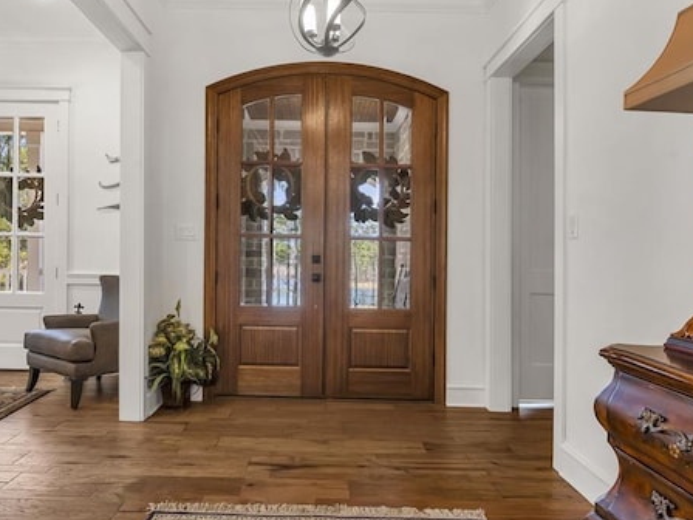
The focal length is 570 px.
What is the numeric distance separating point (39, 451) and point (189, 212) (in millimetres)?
1738

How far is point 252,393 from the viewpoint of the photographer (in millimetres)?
4032

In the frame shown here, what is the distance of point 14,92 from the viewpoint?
4647mm

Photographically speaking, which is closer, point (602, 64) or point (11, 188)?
point (602, 64)

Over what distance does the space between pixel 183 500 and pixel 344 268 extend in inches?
79.8

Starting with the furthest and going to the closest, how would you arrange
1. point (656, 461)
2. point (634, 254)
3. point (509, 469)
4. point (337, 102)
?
point (337, 102), point (509, 469), point (634, 254), point (656, 461)

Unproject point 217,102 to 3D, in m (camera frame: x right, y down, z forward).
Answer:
(-0.92, -1.12, 3.95)

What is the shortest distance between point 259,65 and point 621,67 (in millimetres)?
2464

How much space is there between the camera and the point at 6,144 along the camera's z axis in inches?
184

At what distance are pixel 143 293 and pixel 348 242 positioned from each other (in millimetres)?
1442

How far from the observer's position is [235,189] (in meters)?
3.99

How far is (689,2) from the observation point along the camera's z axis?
1871 mm

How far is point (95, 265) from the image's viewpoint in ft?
15.4

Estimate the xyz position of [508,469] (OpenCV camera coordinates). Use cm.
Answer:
(79, 102, 287)

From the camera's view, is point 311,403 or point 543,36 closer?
point 543,36

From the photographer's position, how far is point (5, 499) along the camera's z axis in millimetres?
2375

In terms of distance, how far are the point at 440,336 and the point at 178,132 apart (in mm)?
2335

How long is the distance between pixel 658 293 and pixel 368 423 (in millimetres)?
1965

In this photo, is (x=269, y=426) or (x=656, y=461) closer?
(x=656, y=461)

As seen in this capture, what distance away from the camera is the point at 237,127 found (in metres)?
3.98

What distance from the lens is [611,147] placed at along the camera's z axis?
236 centimetres

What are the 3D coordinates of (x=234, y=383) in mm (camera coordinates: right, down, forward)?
(-802, 872, 4034)

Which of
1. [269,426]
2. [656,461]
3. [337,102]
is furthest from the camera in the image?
[337,102]
